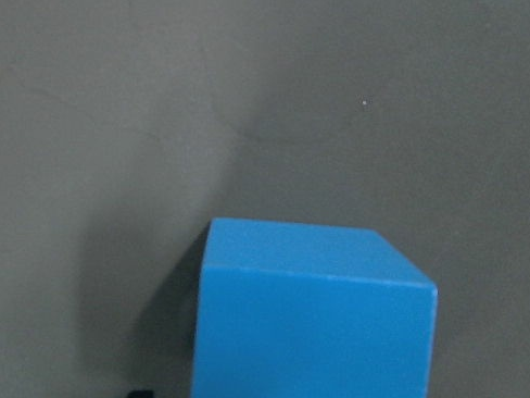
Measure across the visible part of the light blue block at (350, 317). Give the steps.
Physical size ≈ 4.9 cm
Edges: (199, 307), (433, 324)
Size in pixels = √((433 − 199)² + (324 − 307)²) = 235 px
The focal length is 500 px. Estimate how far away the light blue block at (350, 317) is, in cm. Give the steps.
Distance = focal length × physical size ÷ size in pixels = 500 × 4.9 ÷ 235 = 10.4 cm
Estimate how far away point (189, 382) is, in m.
0.161
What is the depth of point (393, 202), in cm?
15.7
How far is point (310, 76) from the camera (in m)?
0.155
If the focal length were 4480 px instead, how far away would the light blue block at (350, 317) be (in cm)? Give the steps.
Distance = focal length × physical size ÷ size in pixels = 4480 × 4.9 ÷ 235 = 93.4 cm
